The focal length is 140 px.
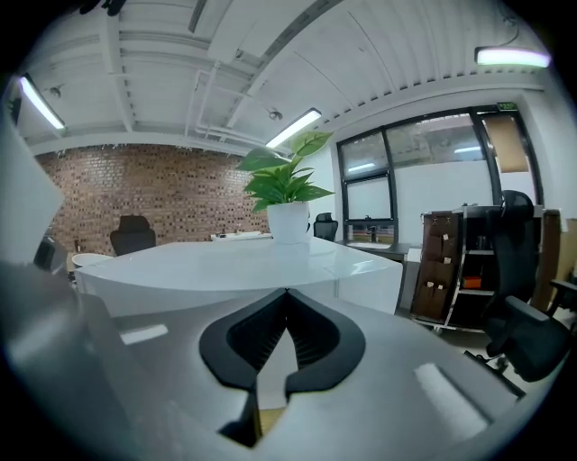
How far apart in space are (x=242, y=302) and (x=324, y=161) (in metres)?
2.885

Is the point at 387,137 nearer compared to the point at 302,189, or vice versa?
the point at 302,189

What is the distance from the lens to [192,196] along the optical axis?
2087mm

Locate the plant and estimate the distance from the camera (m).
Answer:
(283, 185), 0.296 m

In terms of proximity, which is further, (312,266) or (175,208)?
(175,208)

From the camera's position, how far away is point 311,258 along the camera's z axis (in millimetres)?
194

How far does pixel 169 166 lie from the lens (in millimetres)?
1796

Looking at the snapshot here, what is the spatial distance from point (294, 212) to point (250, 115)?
102.65 inches

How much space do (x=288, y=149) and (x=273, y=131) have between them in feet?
1.797

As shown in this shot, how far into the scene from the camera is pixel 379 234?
206.5 centimetres

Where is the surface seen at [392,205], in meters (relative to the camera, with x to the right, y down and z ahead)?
(1.683, -0.325, 1.857)

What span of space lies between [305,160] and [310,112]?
142.1 centimetres

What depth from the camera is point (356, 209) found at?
238.2cm

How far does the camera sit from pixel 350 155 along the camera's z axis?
7.780 ft

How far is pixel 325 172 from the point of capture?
2516mm

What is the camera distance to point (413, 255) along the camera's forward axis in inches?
47.70

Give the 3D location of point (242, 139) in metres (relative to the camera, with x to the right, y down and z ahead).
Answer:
(-0.851, -1.648, 2.265)

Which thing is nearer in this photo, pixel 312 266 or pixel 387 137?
pixel 312 266
